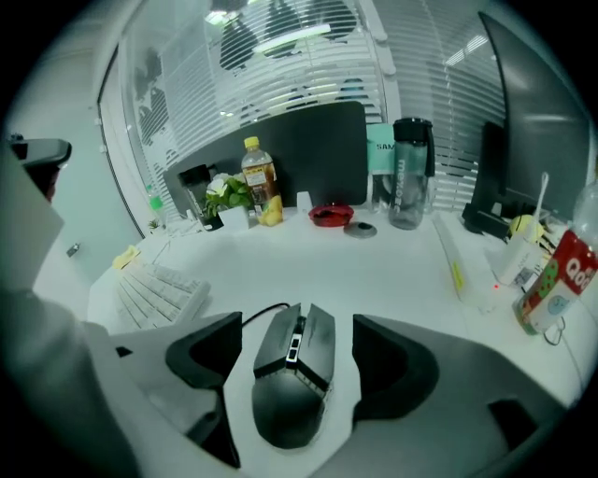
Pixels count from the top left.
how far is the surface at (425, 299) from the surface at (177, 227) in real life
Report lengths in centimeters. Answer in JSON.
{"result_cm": 82.3}
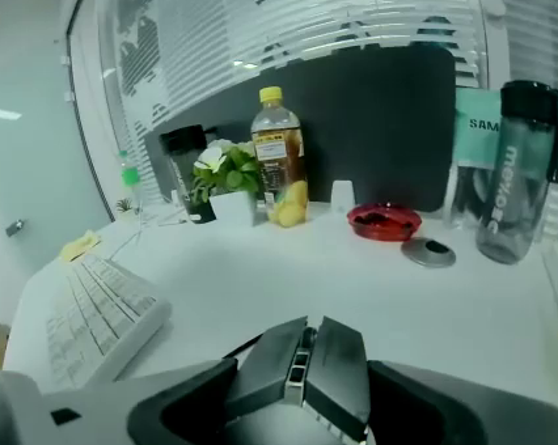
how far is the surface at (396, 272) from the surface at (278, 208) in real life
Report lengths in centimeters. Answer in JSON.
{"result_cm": 18.9}
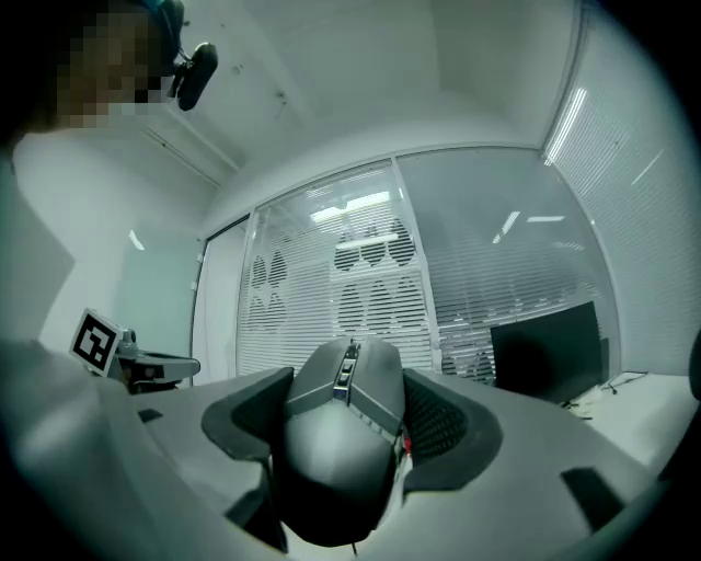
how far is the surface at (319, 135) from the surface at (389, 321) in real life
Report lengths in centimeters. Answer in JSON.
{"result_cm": 183.6}
